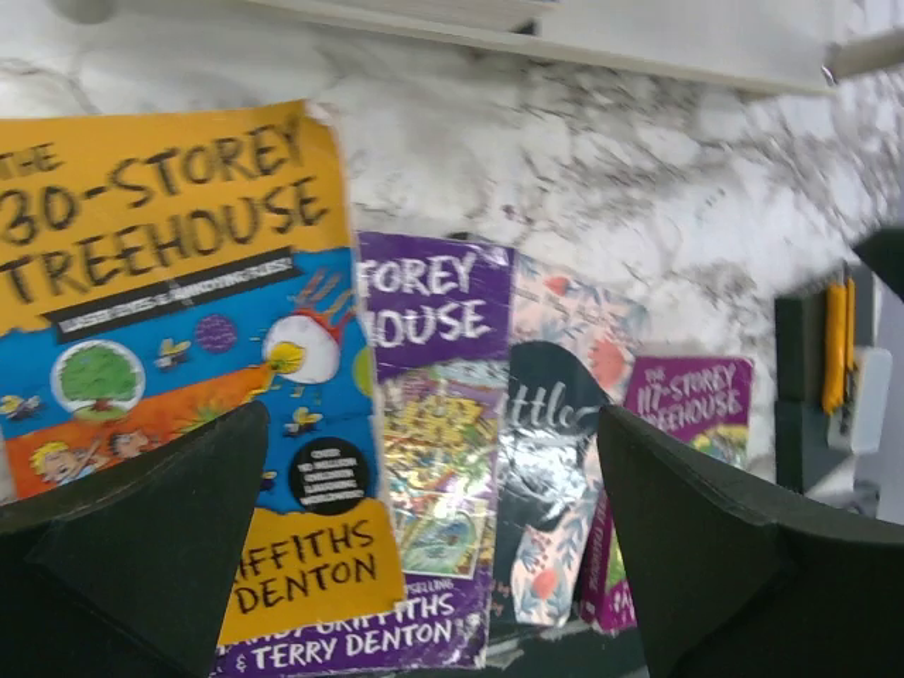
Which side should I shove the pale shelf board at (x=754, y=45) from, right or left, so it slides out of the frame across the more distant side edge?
Right.
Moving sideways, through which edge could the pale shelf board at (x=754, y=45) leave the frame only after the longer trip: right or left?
Left.
